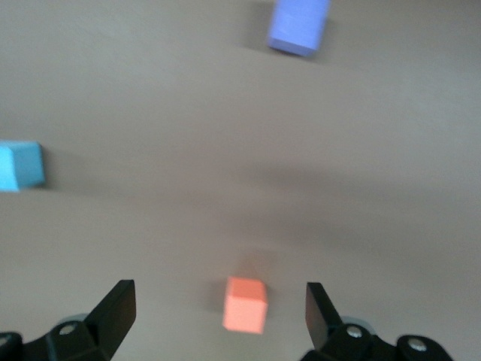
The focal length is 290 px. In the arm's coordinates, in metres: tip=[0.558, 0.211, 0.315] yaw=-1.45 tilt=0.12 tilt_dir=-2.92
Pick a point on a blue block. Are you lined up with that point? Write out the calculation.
Blue block: at (297, 22)
Where the gripper would land: (231, 171)
Offset right in the picture ≈ 0.089 m
Offset up in the picture ≈ 0.206 m
Picture right, in the arm's axes = (cos(yaw), sin(yaw)) = (cos(-1.45), sin(-1.45)) = (0.121, -0.993)
Picture up, in the arm's axes = (-sin(yaw), cos(yaw)) = (0.993, 0.121)
Move = offset right × picture right + offset up × picture up = 0.089 × (0.121, -0.993) + 0.206 × (0.993, 0.121) = (0.215, -0.063) m
New position = tip + move = (0.558, 0.211) + (0.215, -0.063) = (0.773, 0.148) m
Length of the move = √(0.215² + (-0.063)²) = 0.224 m
Lined up (within 0.02 m)? 0.224 ≥ 0.02, so no
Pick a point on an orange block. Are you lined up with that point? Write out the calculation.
Orange block: at (246, 297)
Where the gripper would land: (231, 171)
Offset right in the picture ≈ 0.021 m
Offset up in the picture ≈ -0.207 m
Picture right, in the arm's axes = (cos(yaw), sin(yaw)) = (cos(-1.45), sin(-1.45)) = (0.121, -0.993)
Picture up, in the arm's axes = (-sin(yaw), cos(yaw)) = (0.993, 0.121)
Move = offset right × picture right + offset up × picture up = 0.021 × (0.121, -0.993) + (-0.207) × (0.993, 0.121) = (-0.203, -0.046) m
New position = tip + move = (0.558, 0.211) + (-0.203, -0.046) = (0.355, 0.165) m
Length of the move = √((-0.203)² + (-0.046)²) = 0.208 m
Lined up (within 0.02 m)? 0.208 ≥ 0.02, so no
